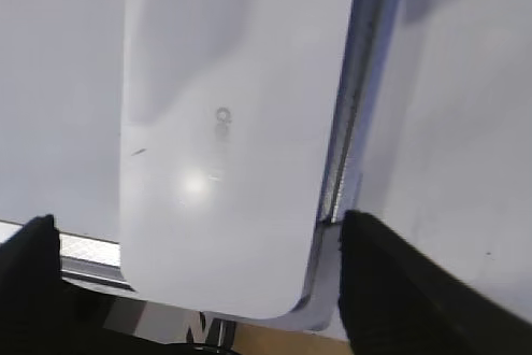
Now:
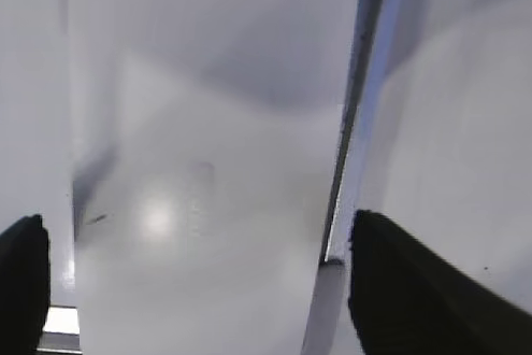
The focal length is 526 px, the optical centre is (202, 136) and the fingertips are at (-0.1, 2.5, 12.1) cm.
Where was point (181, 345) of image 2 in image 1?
[200, 274]
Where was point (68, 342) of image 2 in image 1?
[111, 273]
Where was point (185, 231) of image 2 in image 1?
[206, 174]
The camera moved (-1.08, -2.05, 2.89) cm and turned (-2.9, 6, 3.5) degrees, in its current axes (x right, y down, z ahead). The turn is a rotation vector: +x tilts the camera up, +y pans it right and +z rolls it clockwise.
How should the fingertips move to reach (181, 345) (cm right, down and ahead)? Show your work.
In image 1: (200, 274)
Lens distortion: small
With the camera's turn undone = (200, 274) rotated by (2.9, -6, -3.5) degrees = (153, 248)
Shift in y = 248 - 345 = -97 px
Pixels from centre = 248 - 136 = 112 px
Depth = (focal length * move down - pixels from centre * move ahead) / shift = (526 * (-2.05) - 112 * 2.89) / (-97) = (-1078.3 - 323.68) / (-97) = -1401.98 / (-97) = 14.5 cm
Right of the camera = (x - centre x) * depth / focal length = (181 - 202) * 14.5 / 526 = -0.6 cm
Down from the camera = (y - centre y) * depth / focal length = (345 - 136) * 14.5 / 526 = 5.8 cm
From the fingertips = (right, down, depth) - fingertips = (-0.6, 5.8, 14.5) - (-0.1, 2.5, 12.1) = (-0.5, 3.3, 2.4) cm
Is that point where the fingertips would close? no
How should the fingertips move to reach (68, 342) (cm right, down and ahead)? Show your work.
In image 1: (111, 273)
Lens distortion: small
With the camera's turn undone = (111, 273) rotated by (2.9, -6, -3.5) degrees = (62, 255)
Shift in y = 255 - 342 = -87 px
Pixels from centre = 255 - 136 = 119 px
Depth = (focal length * move down - pixels from centre * move ahead) / shift = (526 * (-2.05) - 119 * 2.89) / (-87) = (-1078.3 - 343.91) / (-87) = -1422.21 / (-87) = 16.3 cm
Right of the camera = (x - centre x) * depth / focal length = (68 - 202) * 16.3 / 526 = -4.2 cm
Down from the camera = (y - centre y) * depth / focal length = (342 - 136) * 16.3 / 526 = 6.4 cm
From the fingertips = (right, down, depth) - fingertips = (-4.2, 6.4, 16.3) - (-0.1, 2.5, 12.1) = (-4.1, 3.9, 4.2) cm
Is that point where the fingertips would close? no
